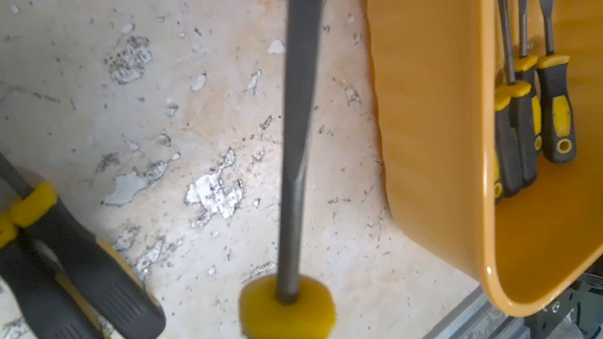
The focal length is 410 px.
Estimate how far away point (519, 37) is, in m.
0.237
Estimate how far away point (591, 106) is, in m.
0.242
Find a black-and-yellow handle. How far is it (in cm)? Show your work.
Position in the image: (104, 277)
Edges: (27, 197), (157, 336)
Apparent span = √((157 - 27)² + (336 - 197)²) = 190 px
Actual span ≈ 5.8 cm
Distance = focal length × actual span / apparent span = 410 × 5.8 / 190 = 12.5 cm
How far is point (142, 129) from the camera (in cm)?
14.2
